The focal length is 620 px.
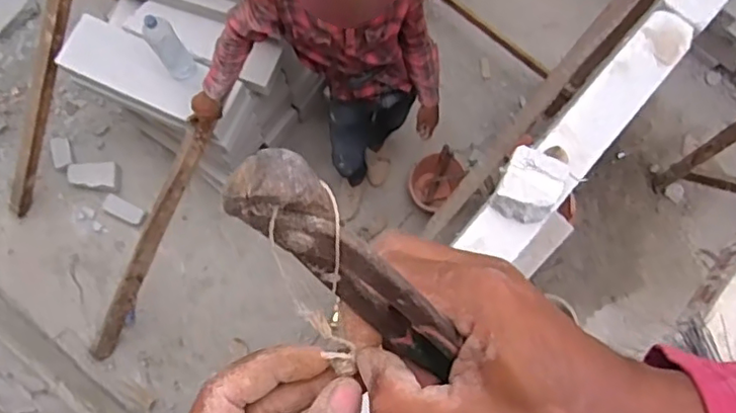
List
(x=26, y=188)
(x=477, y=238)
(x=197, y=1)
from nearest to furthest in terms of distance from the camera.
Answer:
(x=477, y=238) → (x=197, y=1) → (x=26, y=188)

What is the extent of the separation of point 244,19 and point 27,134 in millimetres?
1381

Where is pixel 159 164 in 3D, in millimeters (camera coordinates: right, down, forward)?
(-903, -182, 2699)

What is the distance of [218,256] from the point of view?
2652 millimetres

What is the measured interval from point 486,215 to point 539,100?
65.5 cm

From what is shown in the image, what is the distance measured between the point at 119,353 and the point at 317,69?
58.72 inches

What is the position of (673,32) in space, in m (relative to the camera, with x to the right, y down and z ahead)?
(0.443, -0.252, 0.895)

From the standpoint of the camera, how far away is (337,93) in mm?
1915

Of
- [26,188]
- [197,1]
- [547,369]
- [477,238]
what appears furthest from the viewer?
[26,188]

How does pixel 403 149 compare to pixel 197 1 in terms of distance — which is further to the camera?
pixel 403 149

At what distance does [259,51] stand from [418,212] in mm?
980

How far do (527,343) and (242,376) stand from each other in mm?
117

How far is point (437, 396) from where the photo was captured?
0.794 feet

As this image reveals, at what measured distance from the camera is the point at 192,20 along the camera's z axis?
206.6cm

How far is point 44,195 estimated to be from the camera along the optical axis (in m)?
2.619

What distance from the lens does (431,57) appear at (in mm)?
1825

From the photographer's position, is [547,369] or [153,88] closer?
[547,369]

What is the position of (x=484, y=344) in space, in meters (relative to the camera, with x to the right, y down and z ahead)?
(0.045, 0.053, 0.239)

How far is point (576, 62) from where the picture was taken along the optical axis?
4.224ft

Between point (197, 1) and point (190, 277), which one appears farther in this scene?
point (190, 277)

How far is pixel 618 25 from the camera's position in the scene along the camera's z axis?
4.053 feet

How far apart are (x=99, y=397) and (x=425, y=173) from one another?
161.7cm

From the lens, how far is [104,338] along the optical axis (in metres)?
2.501
